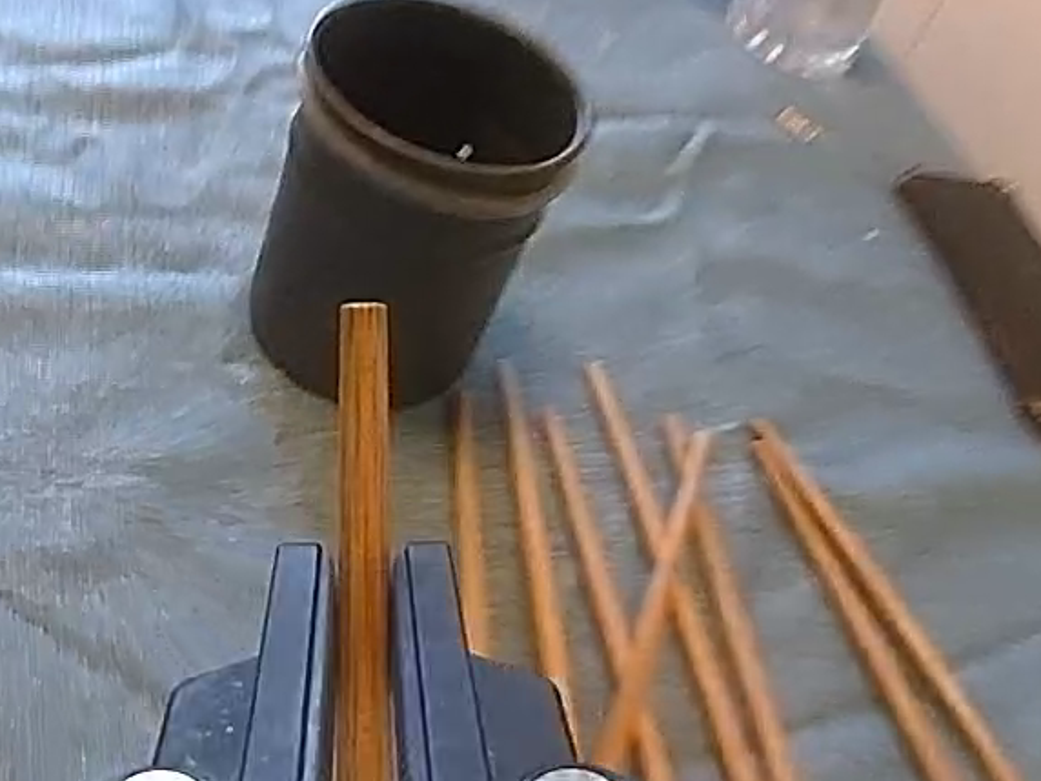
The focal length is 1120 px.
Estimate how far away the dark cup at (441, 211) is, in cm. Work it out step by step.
True size ≈ 7.2 cm
Endpoints: (279, 175), (535, 233)
Size in the image = √((535 - 279)² + (233 - 175)²) = 262 px
Depth = focal length · true size / size in the image = 1120 · 7.2 / 262 = 30.8 cm
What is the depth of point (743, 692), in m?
0.296
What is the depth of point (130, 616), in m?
0.278
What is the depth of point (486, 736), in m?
0.088
